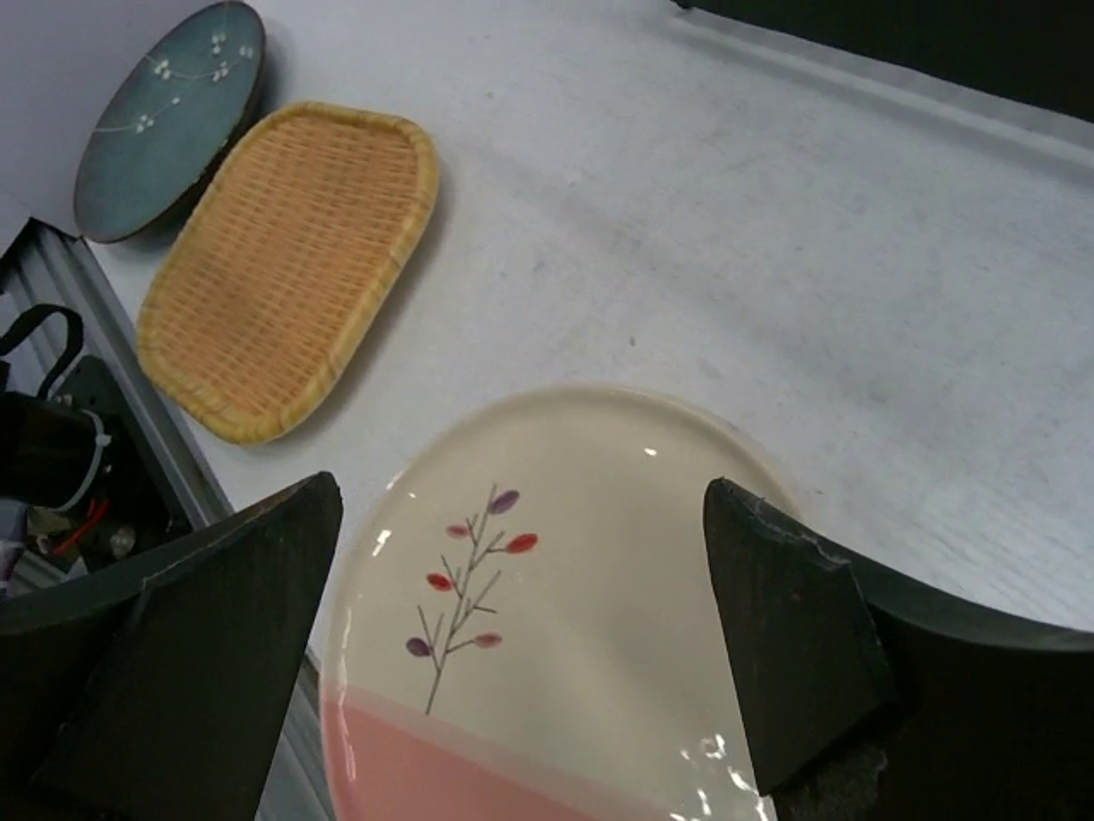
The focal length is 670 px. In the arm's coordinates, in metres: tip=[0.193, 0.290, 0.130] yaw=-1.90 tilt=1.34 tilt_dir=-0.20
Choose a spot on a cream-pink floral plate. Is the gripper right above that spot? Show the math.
Cream-pink floral plate: at (525, 667)
Where the gripper would land: (672, 578)
Error right in the picture ≈ -0.060 m
Error up in the picture ≈ -0.029 m
Picture right, in the arm's axes = (cos(yaw), sin(yaw)) = (cos(-1.90), sin(-1.90)) = (-0.323, -0.946)
Picture up, in the arm's axes = (-sin(yaw), cos(yaw)) = (0.946, -0.323)
Move = error right · picture right + error up · picture up = -0.060 · (-0.323, -0.946) + (-0.029) · (0.946, -0.323) = (-0.008, 0.066) m
New position = tip + move = (0.193, 0.290) + (-0.008, 0.066) = (0.185, 0.356) m
Distance to move = √((-0.008)² + 0.066²) = 0.066 m
Lined up (within 0.02 m)? 0.066 ≥ 0.02, so no
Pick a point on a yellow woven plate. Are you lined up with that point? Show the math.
Yellow woven plate: at (270, 286)
Where the gripper would land: (672, 578)
Error right in the picture ≈ -0.233 m
Error up in the picture ≈ 0.190 m
Picture right, in the arm's axes = (cos(yaw), sin(yaw)) = (cos(-1.90), sin(-1.90)) = (-0.323, -0.946)
Picture up, in the arm's axes = (-sin(yaw), cos(yaw)) = (0.946, -0.323)
Move = error right · picture right + error up · picture up = -0.233 · (-0.323, -0.946) + 0.190 · (0.946, -0.323) = (0.255, 0.159) m
New position = tip + move = (0.193, 0.290) + (0.255, 0.159) = (0.448, 0.449) m
Distance to move = √(0.255² + 0.159²) = 0.301 m
Lined up (within 0.02 m)? 0.301 ≥ 0.02, so no
